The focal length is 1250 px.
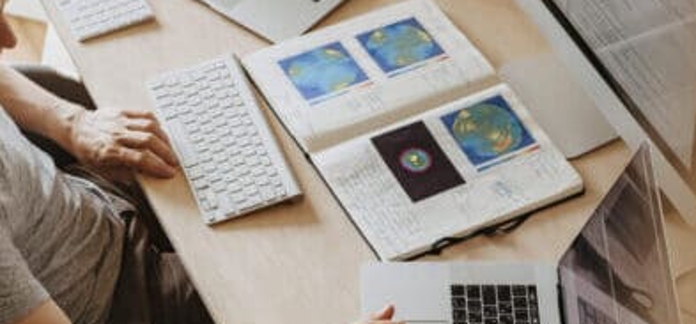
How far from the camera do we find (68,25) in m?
1.83

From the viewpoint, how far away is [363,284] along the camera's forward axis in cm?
152

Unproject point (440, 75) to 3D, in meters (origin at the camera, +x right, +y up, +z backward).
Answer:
(0.13, 0.12, -1.74)

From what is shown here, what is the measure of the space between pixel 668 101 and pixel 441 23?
496 millimetres

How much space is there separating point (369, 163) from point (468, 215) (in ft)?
0.50

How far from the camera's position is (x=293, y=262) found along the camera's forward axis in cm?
155

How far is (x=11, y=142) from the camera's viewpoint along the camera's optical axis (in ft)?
5.00

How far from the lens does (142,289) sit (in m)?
1.68

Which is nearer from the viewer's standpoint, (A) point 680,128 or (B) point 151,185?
(A) point 680,128

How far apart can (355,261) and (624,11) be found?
44cm

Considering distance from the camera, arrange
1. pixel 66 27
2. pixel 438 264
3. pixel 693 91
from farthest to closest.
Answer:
pixel 66 27 → pixel 438 264 → pixel 693 91

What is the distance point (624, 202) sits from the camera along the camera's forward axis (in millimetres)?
1293

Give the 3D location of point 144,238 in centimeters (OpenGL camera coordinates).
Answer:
(-28, -11, -174)

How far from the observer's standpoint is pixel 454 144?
1.65m

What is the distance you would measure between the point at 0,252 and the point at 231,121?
438 millimetres

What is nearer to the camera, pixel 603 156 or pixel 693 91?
pixel 693 91

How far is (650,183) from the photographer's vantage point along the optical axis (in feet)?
4.28

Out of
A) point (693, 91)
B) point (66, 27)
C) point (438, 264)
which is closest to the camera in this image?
point (693, 91)

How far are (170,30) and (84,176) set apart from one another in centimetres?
25

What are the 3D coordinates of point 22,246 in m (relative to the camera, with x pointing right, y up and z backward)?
(-0.40, -0.10, -1.52)

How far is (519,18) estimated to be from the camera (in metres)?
1.82

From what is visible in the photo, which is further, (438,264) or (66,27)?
(66,27)

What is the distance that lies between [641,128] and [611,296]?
0.24 m
